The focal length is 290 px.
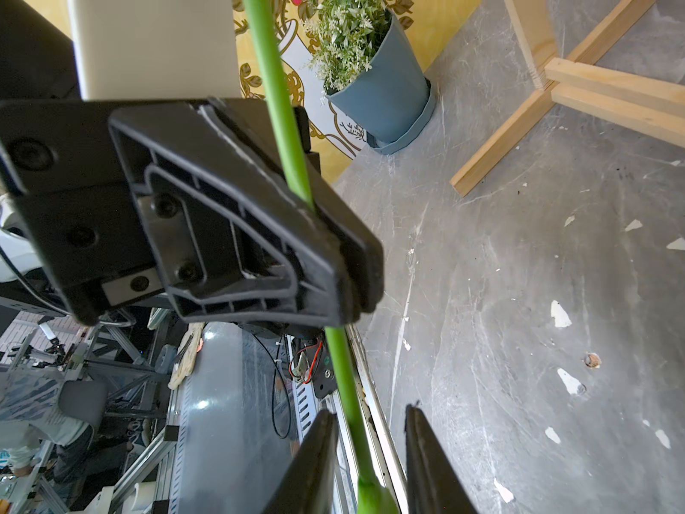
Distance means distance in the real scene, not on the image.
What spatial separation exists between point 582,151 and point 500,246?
109 mm

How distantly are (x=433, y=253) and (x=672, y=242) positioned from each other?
19.5cm

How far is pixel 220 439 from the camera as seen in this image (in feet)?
1.695

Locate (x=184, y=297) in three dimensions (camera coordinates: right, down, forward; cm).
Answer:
(-4.9, 1.2, 9.5)

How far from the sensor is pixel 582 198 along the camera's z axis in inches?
9.56

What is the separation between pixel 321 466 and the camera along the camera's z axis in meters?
0.072

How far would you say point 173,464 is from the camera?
1.996ft

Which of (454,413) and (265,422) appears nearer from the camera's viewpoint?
(454,413)

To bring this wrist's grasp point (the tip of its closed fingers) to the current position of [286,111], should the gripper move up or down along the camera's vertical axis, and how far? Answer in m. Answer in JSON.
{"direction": "up", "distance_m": 0.081}

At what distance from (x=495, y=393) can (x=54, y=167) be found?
28.6 centimetres

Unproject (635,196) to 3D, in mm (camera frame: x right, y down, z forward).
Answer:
(235, -45, 215)

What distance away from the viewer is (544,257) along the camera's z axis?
0.247m

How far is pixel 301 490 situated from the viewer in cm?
6.3

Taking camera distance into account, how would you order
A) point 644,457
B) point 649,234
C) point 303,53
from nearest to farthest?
point 644,457 → point 649,234 → point 303,53

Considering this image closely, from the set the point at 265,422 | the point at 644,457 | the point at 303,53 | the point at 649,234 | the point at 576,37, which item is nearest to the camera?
the point at 644,457

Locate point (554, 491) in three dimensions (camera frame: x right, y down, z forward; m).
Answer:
(0.146, 0.151, 0.187)

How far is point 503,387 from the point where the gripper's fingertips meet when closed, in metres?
0.195

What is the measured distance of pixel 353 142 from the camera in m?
0.601

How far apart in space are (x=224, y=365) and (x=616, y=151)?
2.223 ft

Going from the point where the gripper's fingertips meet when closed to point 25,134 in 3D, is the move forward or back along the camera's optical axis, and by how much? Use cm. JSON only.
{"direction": "back", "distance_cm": 2.2}

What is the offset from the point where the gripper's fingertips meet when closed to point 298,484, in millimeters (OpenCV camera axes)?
(-17, -4, -30)

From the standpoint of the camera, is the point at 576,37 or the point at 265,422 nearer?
the point at 576,37

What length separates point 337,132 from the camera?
588mm

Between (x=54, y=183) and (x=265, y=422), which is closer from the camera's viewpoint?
(x=54, y=183)

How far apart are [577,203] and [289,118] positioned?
0.939 feet

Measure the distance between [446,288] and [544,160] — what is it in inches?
6.16

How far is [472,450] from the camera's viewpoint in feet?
0.760
